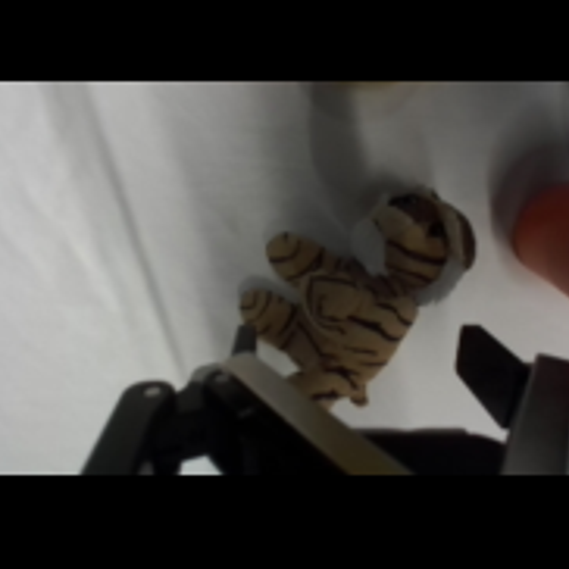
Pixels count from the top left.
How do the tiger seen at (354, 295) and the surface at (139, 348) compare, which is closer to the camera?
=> The tiger seen at (354, 295) is nearer the lens.
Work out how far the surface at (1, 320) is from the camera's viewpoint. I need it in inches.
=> The depth is 10.1 inches.
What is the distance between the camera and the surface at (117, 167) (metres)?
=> The depth is 0.229 metres.
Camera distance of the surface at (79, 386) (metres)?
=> Around 0.268 metres.
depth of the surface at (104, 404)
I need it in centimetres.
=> 27.2 centimetres or so.
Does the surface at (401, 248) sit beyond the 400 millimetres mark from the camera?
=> Nope
